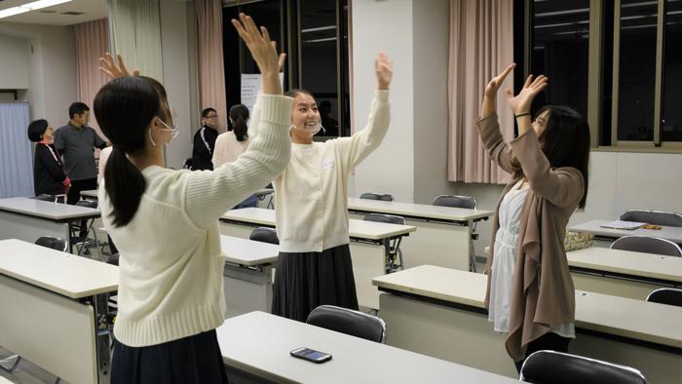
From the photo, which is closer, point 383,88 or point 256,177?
point 256,177

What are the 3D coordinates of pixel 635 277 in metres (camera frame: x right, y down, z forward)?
(1.60, 0.46, 3.53)

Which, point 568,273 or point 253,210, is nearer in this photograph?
point 568,273

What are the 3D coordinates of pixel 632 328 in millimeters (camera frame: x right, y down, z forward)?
(1115, 523, 2488)

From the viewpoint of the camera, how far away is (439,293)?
9.86 ft

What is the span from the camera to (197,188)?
146 centimetres

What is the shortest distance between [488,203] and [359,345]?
5.26 meters

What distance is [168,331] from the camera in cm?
157

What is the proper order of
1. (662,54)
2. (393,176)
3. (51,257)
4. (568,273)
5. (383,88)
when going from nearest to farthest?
(568,273) → (383,88) → (51,257) → (662,54) → (393,176)

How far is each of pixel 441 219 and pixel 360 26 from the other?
2975 mm

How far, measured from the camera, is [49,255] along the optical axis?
4004 millimetres

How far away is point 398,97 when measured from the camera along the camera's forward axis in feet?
23.5

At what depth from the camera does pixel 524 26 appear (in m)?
6.83

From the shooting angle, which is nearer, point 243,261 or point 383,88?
point 383,88

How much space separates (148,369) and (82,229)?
5629mm

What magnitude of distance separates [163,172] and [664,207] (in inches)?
212

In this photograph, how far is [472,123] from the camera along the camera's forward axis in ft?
23.3

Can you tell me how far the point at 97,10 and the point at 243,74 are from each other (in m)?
2.65

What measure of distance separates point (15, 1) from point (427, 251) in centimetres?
671

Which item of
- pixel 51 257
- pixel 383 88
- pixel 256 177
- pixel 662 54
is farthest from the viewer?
pixel 662 54

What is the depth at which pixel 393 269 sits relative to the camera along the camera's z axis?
5.29 meters

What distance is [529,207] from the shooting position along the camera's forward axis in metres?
2.30

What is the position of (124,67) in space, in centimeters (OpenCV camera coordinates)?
(-61, -35, 184)
